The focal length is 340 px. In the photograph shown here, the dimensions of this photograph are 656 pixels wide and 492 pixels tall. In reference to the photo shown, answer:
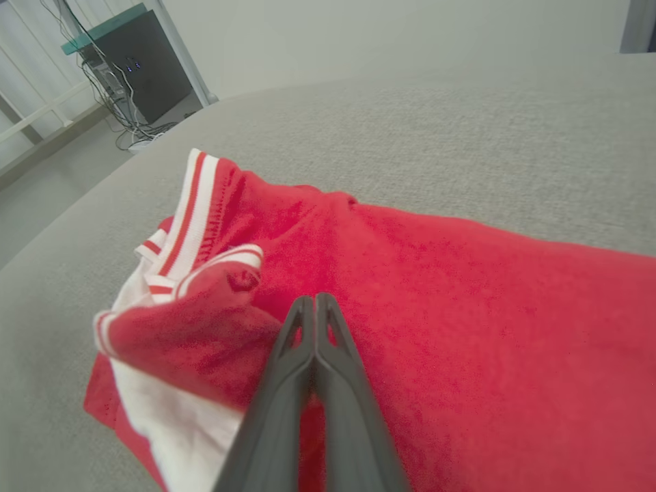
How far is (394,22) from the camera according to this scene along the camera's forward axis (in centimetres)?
64.4

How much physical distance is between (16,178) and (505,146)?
2731 mm

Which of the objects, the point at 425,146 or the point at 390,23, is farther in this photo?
the point at 390,23

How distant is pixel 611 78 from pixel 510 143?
94mm

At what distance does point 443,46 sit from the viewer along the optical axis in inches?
24.80

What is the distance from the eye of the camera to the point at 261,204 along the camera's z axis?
0.152 metres

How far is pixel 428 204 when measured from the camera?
0.607 feet

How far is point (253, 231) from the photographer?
15.0 cm

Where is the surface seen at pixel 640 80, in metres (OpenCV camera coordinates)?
(0.191, -0.101, 0.216)

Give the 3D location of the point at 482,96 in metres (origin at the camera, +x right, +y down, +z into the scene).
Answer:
(0.111, -0.108, 0.258)

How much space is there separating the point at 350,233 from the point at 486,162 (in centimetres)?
10.8

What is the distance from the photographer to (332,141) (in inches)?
10.92

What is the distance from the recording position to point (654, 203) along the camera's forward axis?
0.470 ft

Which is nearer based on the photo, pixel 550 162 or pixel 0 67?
pixel 550 162

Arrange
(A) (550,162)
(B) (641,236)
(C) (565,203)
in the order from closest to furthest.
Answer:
(B) (641,236) → (C) (565,203) → (A) (550,162)

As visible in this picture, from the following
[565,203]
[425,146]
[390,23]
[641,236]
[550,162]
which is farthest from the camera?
[390,23]

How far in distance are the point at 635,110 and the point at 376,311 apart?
19.6 cm

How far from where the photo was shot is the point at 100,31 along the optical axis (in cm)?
153.4

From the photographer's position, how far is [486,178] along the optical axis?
0.608ft

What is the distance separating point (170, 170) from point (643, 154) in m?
0.375

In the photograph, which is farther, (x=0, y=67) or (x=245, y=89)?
(x=0, y=67)

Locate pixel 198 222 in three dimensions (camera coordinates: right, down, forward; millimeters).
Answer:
(-58, -11, 148)

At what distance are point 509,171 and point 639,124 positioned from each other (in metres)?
0.071
